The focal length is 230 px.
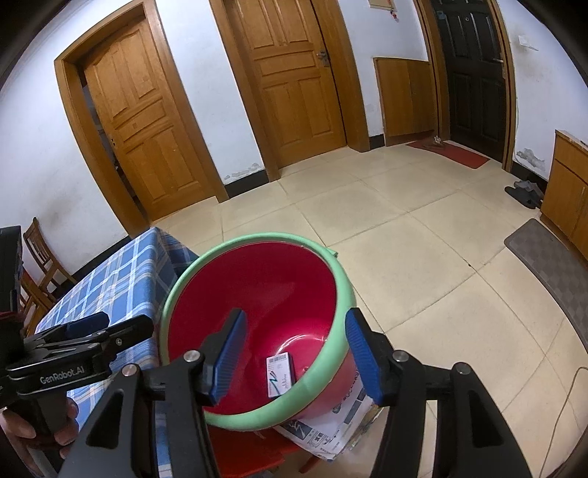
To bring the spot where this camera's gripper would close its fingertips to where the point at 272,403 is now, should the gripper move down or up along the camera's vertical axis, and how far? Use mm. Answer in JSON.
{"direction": "down", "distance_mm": 74}

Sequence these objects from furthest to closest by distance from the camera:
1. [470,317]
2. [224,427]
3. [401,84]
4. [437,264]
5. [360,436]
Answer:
1. [401,84]
2. [437,264]
3. [470,317]
4. [360,436]
5. [224,427]

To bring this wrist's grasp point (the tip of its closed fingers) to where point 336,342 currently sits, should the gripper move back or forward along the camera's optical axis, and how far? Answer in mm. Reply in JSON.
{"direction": "forward", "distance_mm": 31}

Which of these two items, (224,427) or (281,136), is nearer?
(224,427)

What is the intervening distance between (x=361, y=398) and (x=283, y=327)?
20.8 cm

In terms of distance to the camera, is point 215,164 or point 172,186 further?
point 172,186

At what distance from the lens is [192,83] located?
1100 millimetres

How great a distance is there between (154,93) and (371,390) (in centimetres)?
208.6

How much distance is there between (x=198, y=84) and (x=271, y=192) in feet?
3.31

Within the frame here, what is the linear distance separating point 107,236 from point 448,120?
3.58 metres

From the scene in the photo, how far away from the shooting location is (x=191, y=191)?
182.4 cm

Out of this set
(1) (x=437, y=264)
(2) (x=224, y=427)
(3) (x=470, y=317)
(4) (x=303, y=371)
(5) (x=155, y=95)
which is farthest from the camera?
(5) (x=155, y=95)

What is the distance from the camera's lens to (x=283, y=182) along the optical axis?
5.559 ft

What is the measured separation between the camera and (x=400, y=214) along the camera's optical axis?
109.3cm

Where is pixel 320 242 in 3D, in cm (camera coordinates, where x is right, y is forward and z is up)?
(12.5, 108.8, 6.3)

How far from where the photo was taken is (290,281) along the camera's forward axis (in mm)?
347

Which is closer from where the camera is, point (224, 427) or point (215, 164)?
point (224, 427)

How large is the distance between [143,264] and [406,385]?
37.5 cm

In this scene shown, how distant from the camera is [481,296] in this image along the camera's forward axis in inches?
24.89

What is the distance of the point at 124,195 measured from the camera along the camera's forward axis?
1534mm

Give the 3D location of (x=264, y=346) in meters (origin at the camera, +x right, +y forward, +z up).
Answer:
(-0.061, 0.429, -0.183)

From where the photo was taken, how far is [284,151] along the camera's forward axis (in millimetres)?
1861

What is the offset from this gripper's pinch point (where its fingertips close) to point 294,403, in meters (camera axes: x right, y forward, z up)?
(-0.001, 0.011, -0.072)

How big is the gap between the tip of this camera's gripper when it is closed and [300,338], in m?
0.34

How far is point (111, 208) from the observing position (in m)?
1.41

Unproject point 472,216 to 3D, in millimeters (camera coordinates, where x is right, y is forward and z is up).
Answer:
(970, 942, 218)

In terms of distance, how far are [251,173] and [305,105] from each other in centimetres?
80.4
